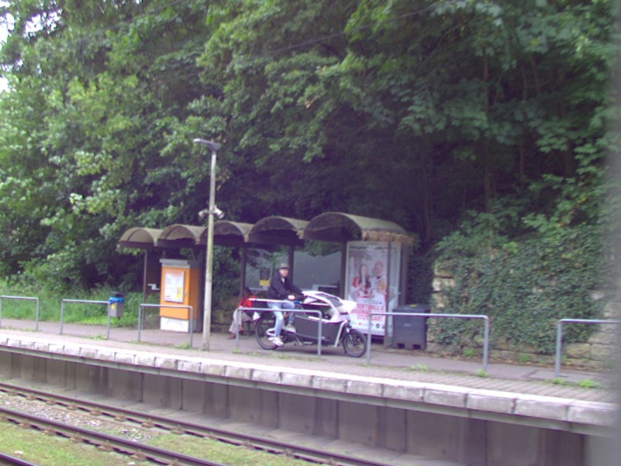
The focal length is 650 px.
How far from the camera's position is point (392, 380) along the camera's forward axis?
1032 centimetres

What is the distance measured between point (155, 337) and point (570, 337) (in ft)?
34.4

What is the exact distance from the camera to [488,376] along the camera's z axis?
1013 cm

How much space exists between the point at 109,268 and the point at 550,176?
611 inches

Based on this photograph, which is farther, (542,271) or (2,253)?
(2,253)

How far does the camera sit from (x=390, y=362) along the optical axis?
1246 cm

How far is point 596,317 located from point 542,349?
1000mm

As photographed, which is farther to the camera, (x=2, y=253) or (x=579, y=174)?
(x=2, y=253)

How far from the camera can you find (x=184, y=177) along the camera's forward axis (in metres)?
18.9

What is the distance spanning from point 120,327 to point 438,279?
31.1 ft

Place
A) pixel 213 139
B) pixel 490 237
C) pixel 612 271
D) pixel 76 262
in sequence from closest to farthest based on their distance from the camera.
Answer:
pixel 612 271 < pixel 490 237 < pixel 213 139 < pixel 76 262

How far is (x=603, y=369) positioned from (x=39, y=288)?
845 inches

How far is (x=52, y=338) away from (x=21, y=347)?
2.52 meters

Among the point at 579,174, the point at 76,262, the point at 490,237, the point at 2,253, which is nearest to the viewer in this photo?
the point at 490,237

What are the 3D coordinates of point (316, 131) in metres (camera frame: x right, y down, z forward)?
(0.09, -1.96, 13.12)

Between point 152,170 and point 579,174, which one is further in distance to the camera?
point 152,170

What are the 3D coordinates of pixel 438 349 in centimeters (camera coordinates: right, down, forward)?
(241, 216, 1267)

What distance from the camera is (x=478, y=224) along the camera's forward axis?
15415mm

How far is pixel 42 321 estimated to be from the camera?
20935 millimetres

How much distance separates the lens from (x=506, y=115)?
42.4 feet

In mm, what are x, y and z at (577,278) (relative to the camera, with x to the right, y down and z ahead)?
(4445, 760, 11585)

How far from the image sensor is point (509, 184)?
16.2m

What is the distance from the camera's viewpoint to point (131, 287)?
22796mm
